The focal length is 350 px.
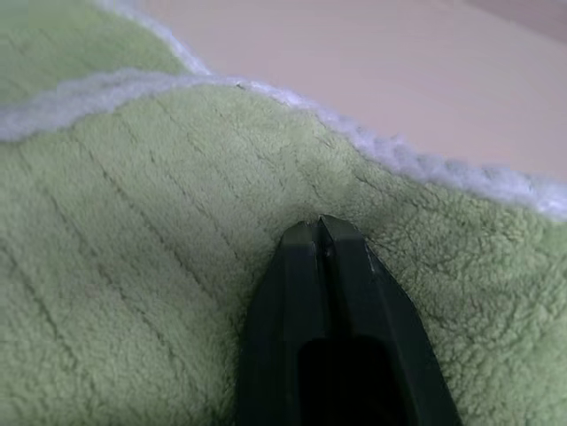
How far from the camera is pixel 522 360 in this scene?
0.065 metres

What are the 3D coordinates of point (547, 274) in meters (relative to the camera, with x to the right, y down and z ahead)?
(0.056, 0.013, 0.072)

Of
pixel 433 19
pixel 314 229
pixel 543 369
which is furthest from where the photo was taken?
pixel 433 19

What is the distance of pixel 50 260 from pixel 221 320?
3.9cm

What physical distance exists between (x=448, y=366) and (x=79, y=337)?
0.071 meters

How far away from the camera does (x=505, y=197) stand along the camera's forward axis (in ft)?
0.279

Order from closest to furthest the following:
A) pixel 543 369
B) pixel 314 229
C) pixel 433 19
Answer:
pixel 543 369, pixel 314 229, pixel 433 19

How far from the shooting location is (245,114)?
0.114m

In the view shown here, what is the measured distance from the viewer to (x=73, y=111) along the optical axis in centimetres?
10.1

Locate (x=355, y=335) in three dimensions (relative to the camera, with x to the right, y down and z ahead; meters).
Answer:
(0.013, 0.021, 0.060)

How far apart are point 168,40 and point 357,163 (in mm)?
90

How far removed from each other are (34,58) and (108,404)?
11.5cm

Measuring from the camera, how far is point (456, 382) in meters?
0.065

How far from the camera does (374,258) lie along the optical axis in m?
0.070

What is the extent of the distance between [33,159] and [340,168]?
0.084m

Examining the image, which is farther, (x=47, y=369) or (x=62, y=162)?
(x=62, y=162)

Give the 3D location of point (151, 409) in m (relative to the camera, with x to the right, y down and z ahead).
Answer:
(-0.023, 0.036, 0.064)

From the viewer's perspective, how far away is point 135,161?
0.310 ft

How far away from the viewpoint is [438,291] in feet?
0.252

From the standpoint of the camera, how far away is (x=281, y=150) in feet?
0.358

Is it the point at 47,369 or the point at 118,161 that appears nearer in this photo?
the point at 47,369

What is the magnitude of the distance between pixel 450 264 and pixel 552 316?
2.0 cm

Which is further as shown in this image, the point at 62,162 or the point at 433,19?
the point at 433,19
